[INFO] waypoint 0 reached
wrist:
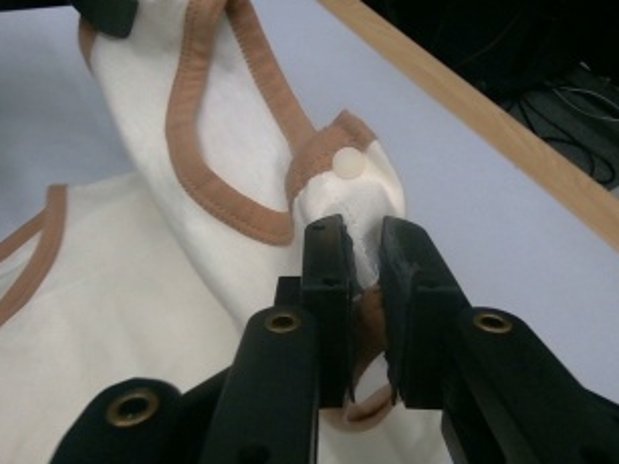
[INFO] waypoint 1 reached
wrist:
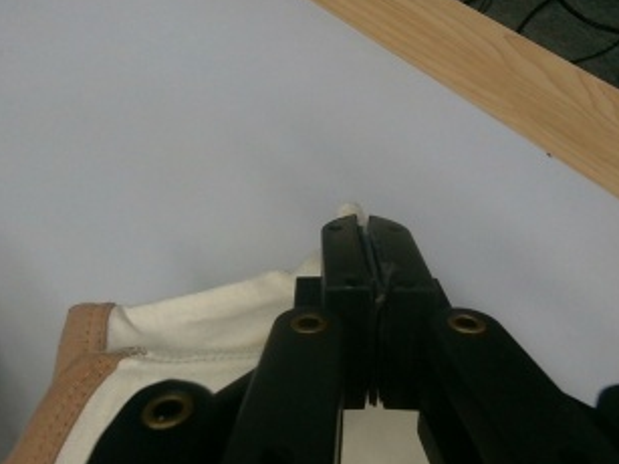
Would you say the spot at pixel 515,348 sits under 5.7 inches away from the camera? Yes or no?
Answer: Yes
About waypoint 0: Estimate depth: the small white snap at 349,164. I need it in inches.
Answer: 4.7 inches or so.
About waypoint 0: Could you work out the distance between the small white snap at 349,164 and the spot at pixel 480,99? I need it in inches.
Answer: Around 18.3 inches.
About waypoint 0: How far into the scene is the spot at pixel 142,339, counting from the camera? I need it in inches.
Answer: It's 9.9 inches away.
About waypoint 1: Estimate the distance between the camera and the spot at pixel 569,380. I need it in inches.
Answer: 7.1 inches.
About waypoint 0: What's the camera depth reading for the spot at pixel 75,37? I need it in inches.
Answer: Its depth is about 17.0 inches.
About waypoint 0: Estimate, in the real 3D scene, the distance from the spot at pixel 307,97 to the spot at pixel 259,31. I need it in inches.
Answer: Around 10.2 inches.
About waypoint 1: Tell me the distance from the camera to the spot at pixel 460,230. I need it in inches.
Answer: The spot at pixel 460,230 sits about 8.5 inches away.
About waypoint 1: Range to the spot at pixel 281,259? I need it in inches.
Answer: The depth is 8.3 inches.
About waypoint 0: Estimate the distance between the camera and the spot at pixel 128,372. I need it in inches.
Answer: I'd estimate 9.4 inches.
